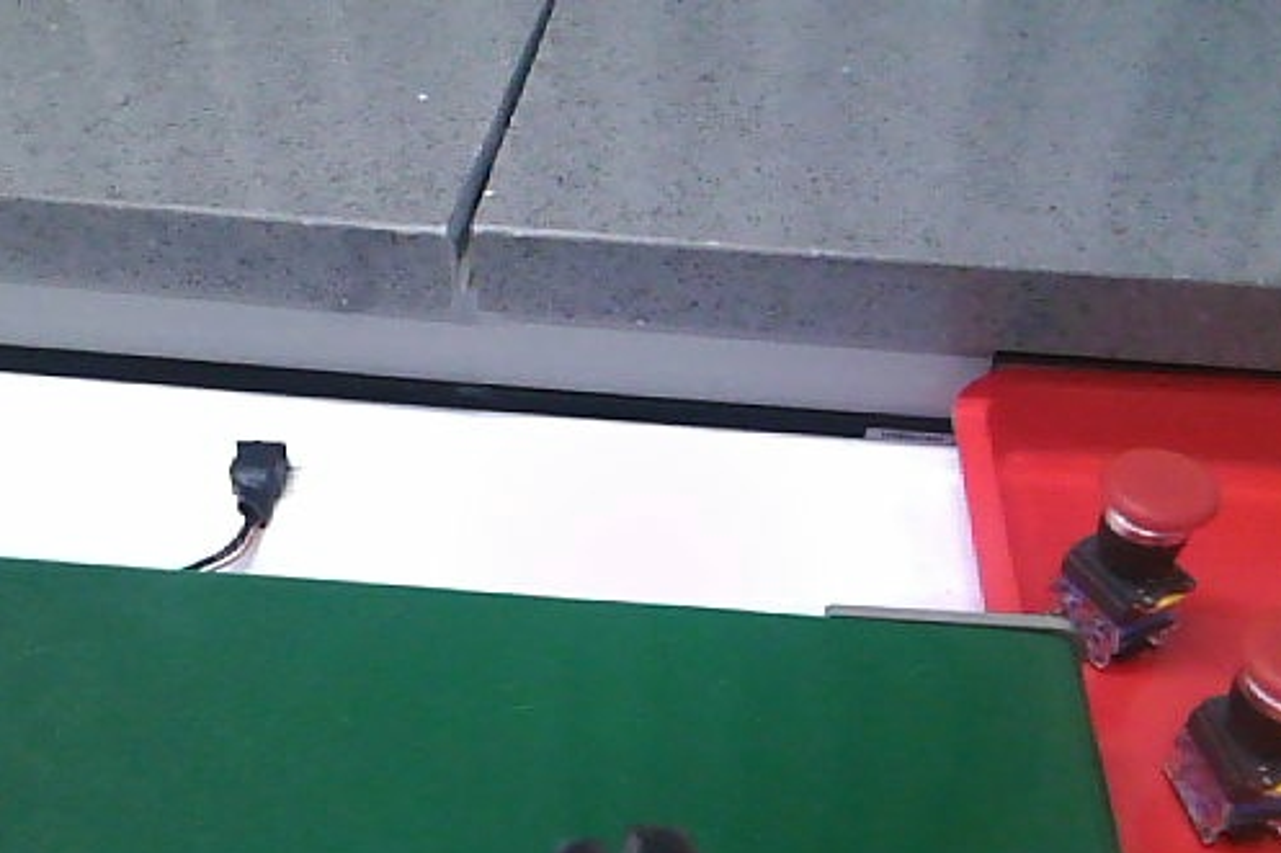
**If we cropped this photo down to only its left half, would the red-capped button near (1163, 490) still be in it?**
no

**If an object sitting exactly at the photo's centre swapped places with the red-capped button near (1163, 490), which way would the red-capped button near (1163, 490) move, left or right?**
left

